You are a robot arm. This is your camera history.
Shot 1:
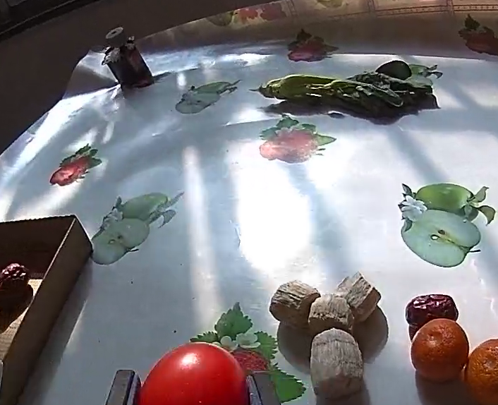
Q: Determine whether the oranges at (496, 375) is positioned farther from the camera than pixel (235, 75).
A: no
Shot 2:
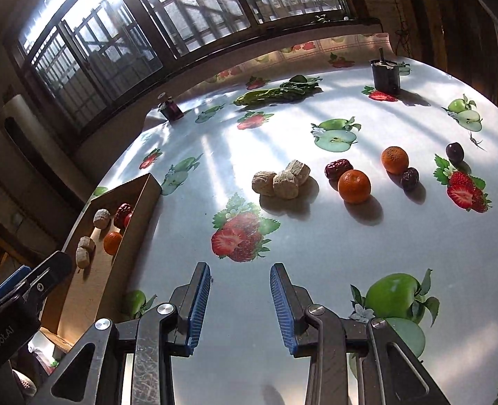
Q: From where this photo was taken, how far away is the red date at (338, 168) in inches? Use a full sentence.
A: In this image, the depth of the red date at (338, 168) is roughly 8.3 in.
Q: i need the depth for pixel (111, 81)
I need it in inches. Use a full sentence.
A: Seen from the camera, pixel (111, 81) lies at a depth of 51.1 in.
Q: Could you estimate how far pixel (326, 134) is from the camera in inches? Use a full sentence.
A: The z-distance from the camera to pixel (326, 134) is 11.3 in.
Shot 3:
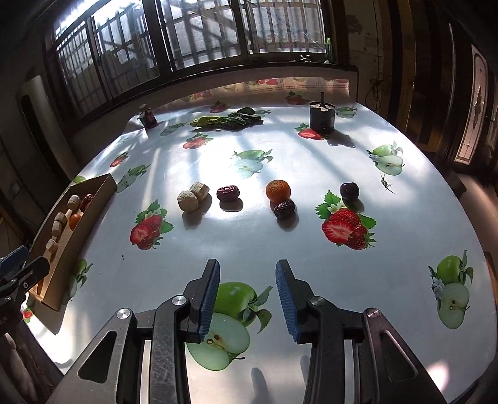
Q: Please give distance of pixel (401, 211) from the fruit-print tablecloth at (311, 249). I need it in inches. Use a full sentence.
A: The vector from pixel (401, 211) to the fruit-print tablecloth at (311, 249) has a length of 6.1 in.
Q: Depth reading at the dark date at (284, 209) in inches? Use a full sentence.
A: The dark date at (284, 209) has a depth from the camera of 8.7 in.
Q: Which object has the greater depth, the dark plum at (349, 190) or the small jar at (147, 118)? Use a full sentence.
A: Ranking the dark plum at (349, 190) and the small jar at (147, 118) by depth, the farther comes out as the small jar.
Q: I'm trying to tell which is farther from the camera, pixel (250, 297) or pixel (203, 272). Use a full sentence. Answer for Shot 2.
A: Seen from the camera, of pixel (250, 297) and pixel (203, 272) the further one is pixel (250, 297).
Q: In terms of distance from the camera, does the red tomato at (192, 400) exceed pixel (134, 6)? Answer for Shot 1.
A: no
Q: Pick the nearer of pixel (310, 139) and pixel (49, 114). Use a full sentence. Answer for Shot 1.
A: Depth-wise, of pixel (310, 139) and pixel (49, 114), the nearer is pixel (310, 139).
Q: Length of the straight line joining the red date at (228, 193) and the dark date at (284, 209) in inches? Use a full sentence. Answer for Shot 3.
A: The distance from the red date at (228, 193) to the dark date at (284, 209) is 3.1 in.
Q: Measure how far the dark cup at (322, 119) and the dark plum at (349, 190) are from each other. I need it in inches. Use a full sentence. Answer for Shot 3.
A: The vector from the dark cup at (322, 119) to the dark plum at (349, 190) has a length of 8.7 in.
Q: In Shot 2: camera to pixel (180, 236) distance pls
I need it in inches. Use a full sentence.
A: Seen from the camera, pixel (180, 236) lies at a depth of 9.9 in.
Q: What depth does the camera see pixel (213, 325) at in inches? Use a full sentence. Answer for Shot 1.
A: From the lens, pixel (213, 325) is about 10.9 in away.
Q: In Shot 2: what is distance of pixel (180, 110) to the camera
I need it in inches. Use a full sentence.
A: The estimated depth of pixel (180, 110) from the camera is 26.6 in.
